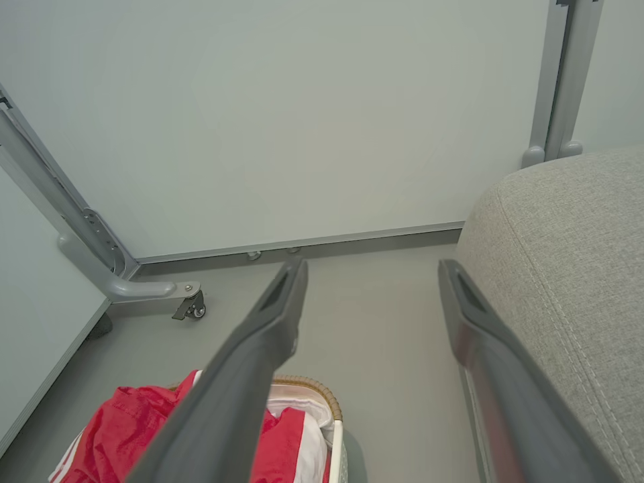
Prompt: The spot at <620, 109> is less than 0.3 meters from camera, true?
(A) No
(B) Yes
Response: (A)

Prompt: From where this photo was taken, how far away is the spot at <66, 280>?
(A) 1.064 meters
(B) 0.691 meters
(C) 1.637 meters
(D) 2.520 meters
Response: (B)

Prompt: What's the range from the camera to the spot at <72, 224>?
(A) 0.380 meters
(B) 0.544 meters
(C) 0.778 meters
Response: (C)

